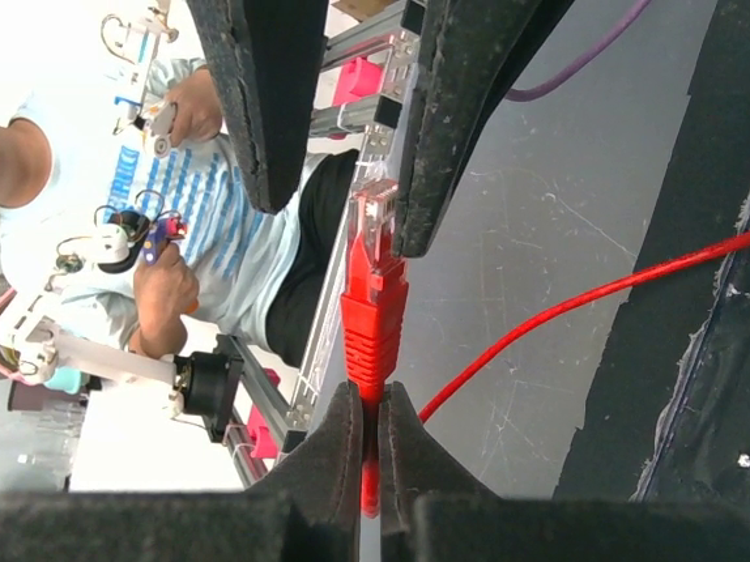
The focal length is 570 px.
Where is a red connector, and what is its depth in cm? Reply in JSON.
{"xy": [374, 299], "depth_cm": 11.0}
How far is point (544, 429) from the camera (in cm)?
37.3
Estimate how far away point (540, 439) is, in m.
0.374
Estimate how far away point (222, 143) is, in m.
1.037
